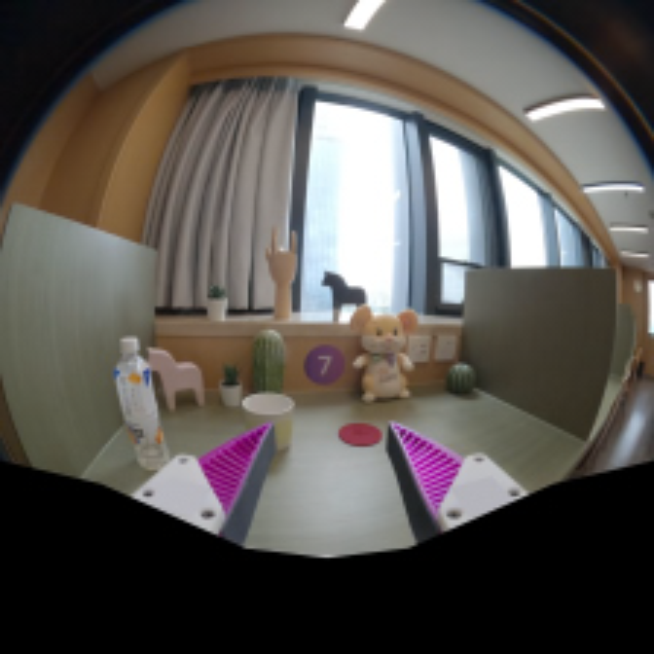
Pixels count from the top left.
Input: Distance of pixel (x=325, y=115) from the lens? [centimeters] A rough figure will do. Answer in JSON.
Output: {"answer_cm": 117}
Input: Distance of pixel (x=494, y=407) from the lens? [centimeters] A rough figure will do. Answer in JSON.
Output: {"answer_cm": 58}
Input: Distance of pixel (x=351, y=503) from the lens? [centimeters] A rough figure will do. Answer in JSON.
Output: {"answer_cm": 29}
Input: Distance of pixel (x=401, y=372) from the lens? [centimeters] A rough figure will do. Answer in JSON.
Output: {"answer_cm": 69}
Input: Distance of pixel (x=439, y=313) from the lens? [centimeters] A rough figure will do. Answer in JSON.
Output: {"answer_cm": 142}
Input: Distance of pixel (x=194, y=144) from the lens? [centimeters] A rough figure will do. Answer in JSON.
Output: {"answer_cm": 78}
